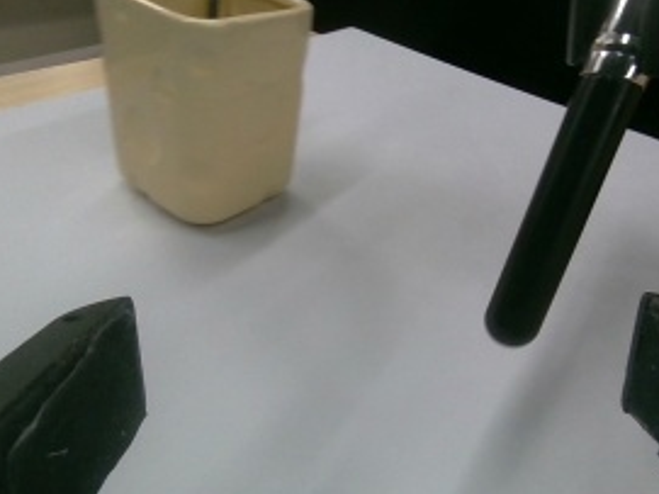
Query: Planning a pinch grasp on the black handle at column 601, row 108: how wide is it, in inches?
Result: 0.6 in.
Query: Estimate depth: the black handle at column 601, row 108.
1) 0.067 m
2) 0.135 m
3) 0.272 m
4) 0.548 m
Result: 2) 0.135 m
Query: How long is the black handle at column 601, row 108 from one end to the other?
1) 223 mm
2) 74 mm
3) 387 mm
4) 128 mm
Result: 2) 74 mm
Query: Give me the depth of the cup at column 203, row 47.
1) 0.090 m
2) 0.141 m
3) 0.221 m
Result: 3) 0.221 m
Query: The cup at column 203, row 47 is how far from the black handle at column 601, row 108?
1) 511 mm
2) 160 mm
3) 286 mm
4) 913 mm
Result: 2) 160 mm
